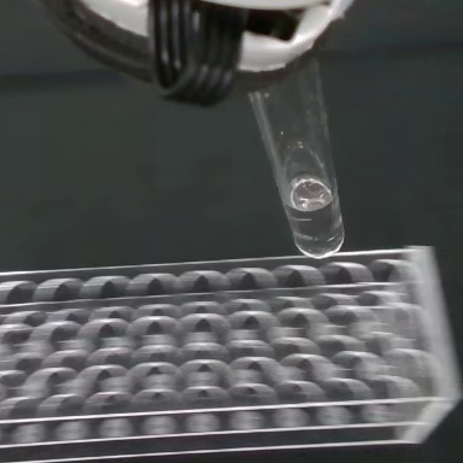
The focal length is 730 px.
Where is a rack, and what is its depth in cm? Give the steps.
Pixel: (179, 353)
Edge pixels: (172, 263), (183, 453)
Size in pixels = sqrt((183 - 172)^2 + (453 - 263)^2) = 190 px
Physical size ≈ 11.7 cm
Depth = focal length * physical size / size in pixels = 730 * 11.7 / 190 = 45.0 cm
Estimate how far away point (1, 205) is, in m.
0.498
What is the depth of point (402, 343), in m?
0.420
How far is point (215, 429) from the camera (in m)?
0.407
